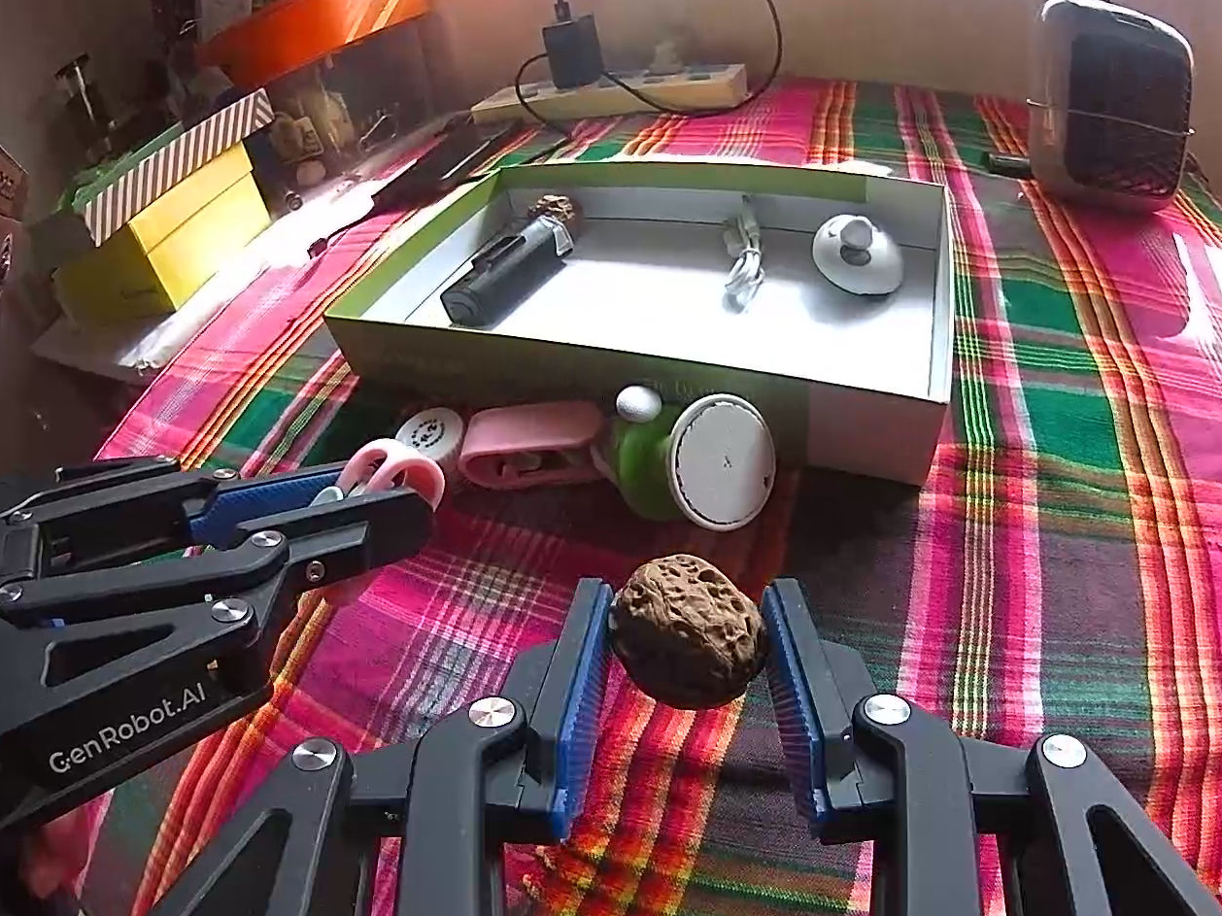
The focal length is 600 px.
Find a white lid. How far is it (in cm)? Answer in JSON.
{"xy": [720, 442], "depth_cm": 15.0}
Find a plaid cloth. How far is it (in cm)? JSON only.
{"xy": [1162, 543], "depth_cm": 14.3}
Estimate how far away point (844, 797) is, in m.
0.066
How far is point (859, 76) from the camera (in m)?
0.489
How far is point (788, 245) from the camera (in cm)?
26.8
